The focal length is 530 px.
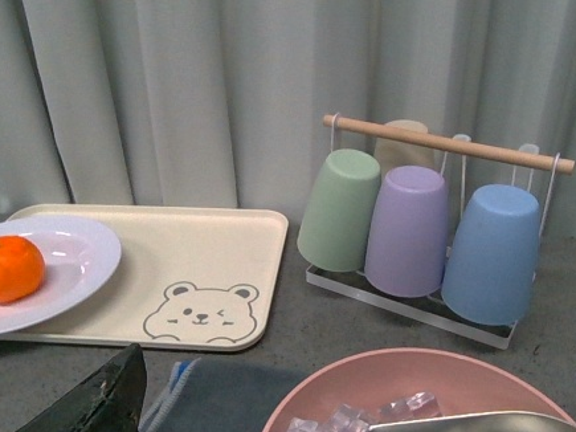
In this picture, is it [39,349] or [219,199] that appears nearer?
[39,349]

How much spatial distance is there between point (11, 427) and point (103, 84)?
0.41m

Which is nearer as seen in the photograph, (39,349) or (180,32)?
(39,349)

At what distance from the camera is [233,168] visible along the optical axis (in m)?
0.72

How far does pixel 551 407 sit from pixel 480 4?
18.37 inches

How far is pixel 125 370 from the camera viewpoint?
90mm

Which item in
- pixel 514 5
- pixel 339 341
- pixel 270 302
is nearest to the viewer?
pixel 339 341

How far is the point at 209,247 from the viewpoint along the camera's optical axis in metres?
0.68

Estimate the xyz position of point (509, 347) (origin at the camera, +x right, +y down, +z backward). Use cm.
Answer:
(21.8, 13.0, -50.5)

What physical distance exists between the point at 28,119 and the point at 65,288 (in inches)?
9.54

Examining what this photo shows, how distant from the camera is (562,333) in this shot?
1.708 feet

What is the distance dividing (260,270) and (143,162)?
23.8cm

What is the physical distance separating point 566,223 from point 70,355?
25.10 inches

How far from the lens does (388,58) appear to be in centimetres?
64.3

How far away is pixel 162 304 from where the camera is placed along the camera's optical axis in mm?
576

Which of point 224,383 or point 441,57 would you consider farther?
point 441,57

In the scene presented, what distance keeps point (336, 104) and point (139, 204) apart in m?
0.32

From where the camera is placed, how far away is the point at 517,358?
49.2cm

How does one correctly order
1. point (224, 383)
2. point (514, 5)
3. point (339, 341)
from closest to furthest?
point (224, 383), point (339, 341), point (514, 5)

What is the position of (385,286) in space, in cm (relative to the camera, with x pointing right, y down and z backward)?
(9.3, 6.8, -49.7)

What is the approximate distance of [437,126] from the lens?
0.64 meters

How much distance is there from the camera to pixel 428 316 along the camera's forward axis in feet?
1.74

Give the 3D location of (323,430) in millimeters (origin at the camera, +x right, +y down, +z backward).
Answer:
(23, 136, -327)
